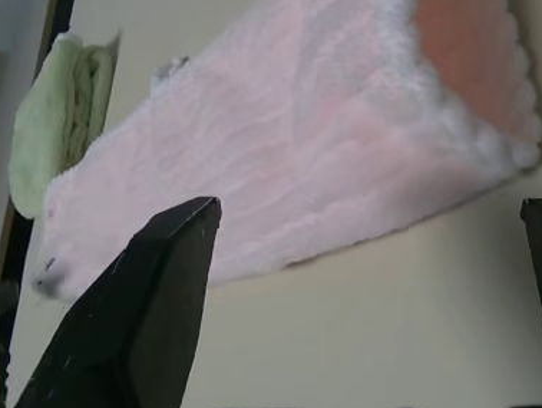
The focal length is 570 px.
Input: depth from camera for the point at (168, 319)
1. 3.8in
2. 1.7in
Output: 1. 3.8in
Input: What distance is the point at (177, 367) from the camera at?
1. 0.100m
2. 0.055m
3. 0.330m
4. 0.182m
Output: 1. 0.100m
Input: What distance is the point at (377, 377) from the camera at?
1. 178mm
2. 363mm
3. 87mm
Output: 1. 178mm
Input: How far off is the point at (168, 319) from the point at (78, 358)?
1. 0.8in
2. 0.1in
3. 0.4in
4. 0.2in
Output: 1. 0.8in
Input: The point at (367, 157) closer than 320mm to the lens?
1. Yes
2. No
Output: 1. Yes
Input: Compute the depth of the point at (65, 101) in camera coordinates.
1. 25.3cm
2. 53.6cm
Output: 2. 53.6cm
